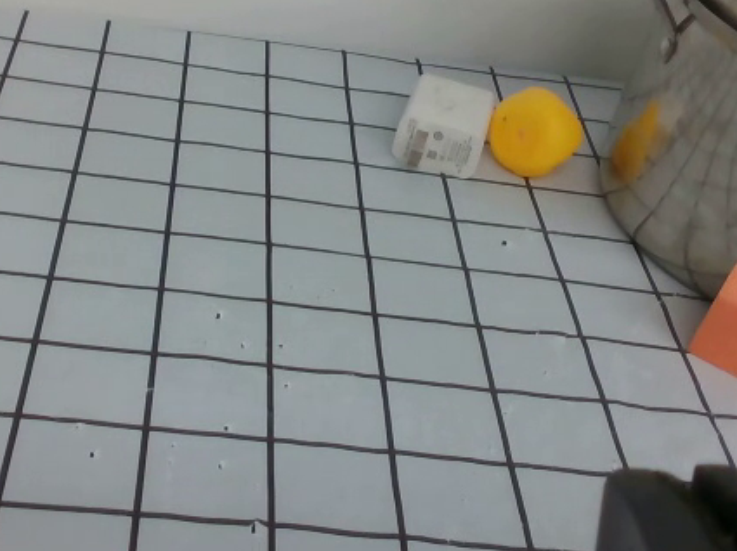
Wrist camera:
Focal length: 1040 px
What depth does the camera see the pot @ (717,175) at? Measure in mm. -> The depth is 520 mm.
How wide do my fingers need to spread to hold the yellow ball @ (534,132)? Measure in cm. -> Approximately 4.8 cm.
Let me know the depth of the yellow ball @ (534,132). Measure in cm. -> Its depth is about 60.3 cm.
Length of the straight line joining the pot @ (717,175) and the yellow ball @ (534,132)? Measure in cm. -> 11.3 cm or so.
